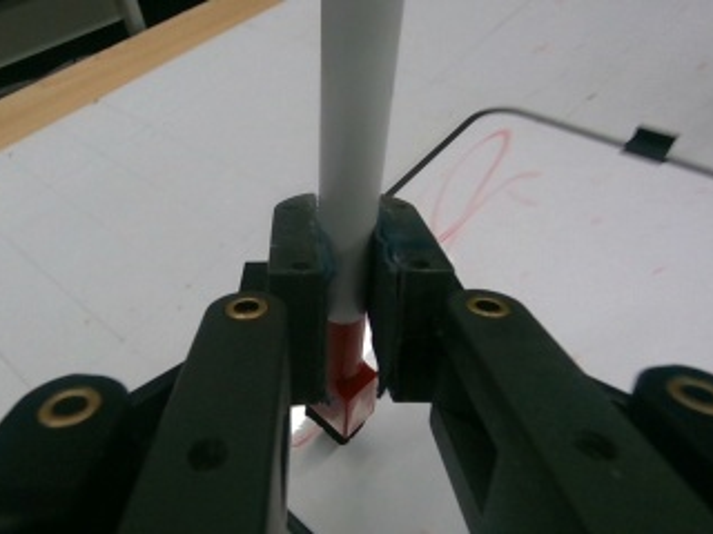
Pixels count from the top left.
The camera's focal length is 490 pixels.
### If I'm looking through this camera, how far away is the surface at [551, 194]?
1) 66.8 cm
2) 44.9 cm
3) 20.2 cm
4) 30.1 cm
3) 20.2 cm

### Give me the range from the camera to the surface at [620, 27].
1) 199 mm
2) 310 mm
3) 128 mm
2) 310 mm

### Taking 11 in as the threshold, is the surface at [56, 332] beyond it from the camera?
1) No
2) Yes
1) No

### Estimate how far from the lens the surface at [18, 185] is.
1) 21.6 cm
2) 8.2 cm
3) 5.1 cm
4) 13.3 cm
1) 21.6 cm

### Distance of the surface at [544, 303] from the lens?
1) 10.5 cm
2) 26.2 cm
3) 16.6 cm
3) 16.6 cm

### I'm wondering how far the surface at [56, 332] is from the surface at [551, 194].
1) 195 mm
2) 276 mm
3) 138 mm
1) 195 mm

